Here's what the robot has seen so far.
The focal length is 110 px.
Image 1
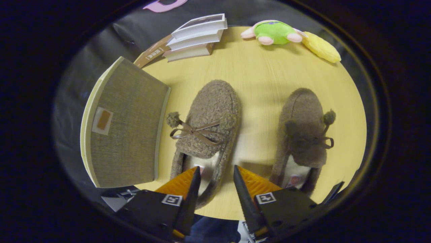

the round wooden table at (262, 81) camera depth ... 21.5 cm.
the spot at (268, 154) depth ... 17.7 cm.
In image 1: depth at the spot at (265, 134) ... 18.7 cm.
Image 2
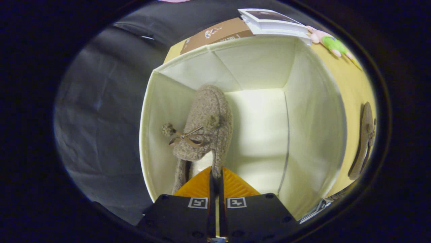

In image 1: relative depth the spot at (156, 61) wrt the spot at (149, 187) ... 12.4 cm.
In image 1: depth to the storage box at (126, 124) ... 15.2 cm.
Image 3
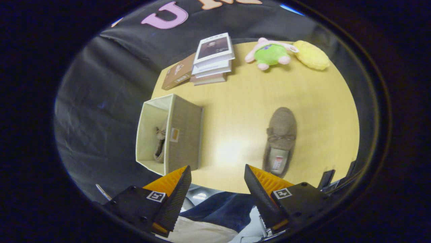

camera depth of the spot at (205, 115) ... 44.3 cm.
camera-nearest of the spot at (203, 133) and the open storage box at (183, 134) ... The open storage box at (183, 134).
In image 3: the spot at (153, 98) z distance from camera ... 66.3 cm.
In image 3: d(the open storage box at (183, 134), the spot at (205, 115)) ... 14.5 cm.
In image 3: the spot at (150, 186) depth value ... 7.8 cm.
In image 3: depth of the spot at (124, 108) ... 59.4 cm.
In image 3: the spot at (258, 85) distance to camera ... 38.5 cm.
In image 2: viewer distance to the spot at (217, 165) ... 12.3 cm.
